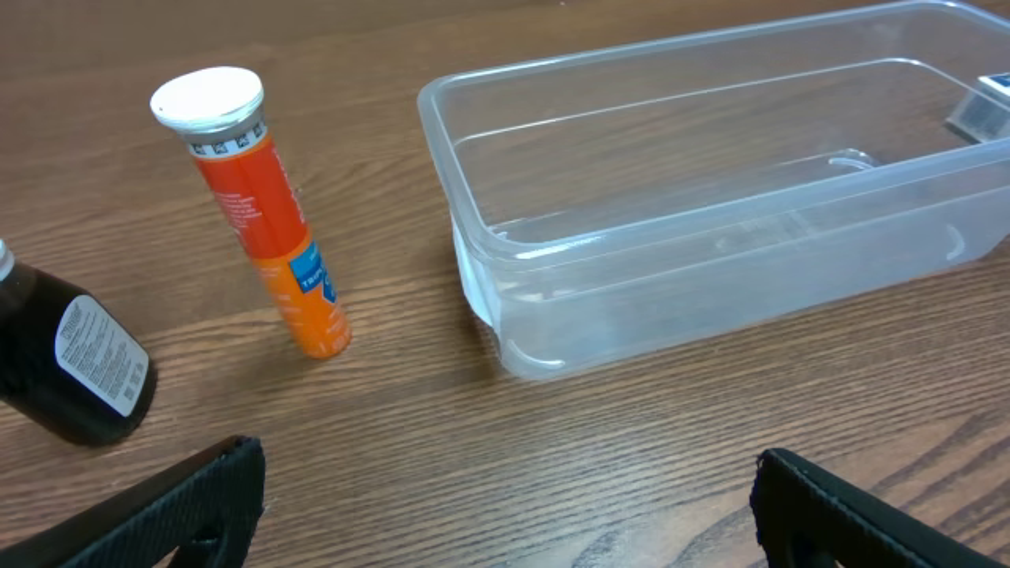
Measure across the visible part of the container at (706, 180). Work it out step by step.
Actual size ≈ 15.0 cm
Edge pixels: (708, 34), (758, 320)
Size in pixels = √((758 − 708)² + (320 − 34)²) = 290 px
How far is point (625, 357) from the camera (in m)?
0.257
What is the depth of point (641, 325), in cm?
23.4
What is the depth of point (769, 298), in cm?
25.2
